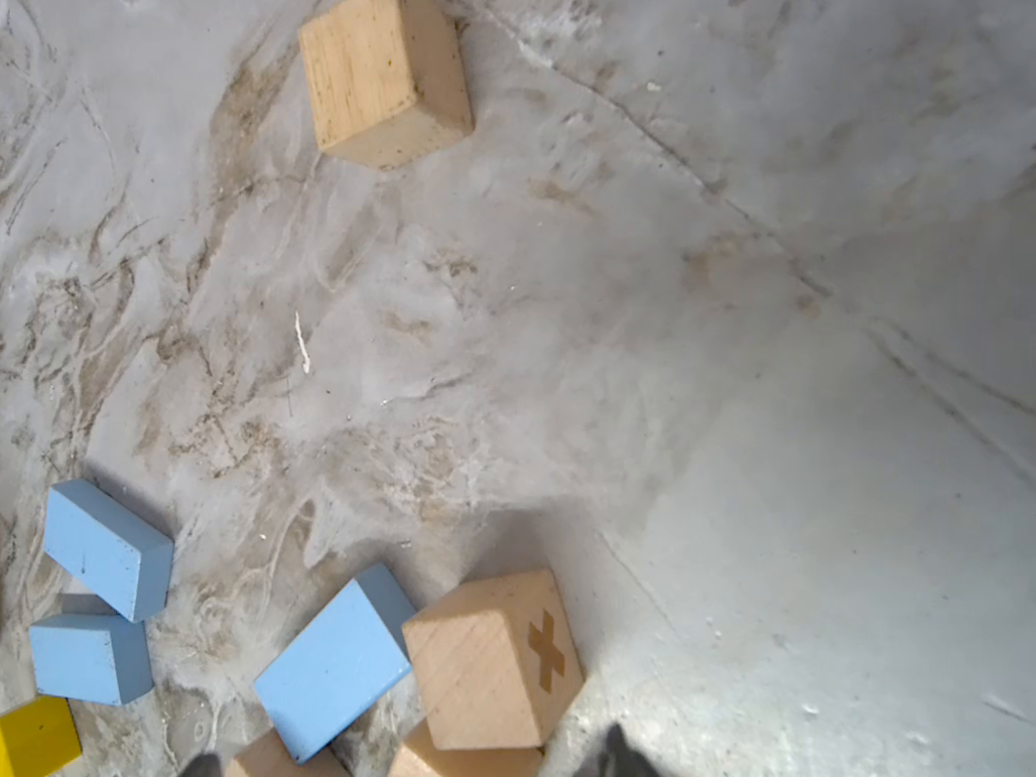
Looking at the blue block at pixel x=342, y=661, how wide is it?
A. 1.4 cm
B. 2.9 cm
B. 2.9 cm

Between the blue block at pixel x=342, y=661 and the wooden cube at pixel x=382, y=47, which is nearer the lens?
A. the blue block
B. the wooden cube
B. the wooden cube

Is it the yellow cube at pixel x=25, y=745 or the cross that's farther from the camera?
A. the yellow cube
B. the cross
A. the yellow cube

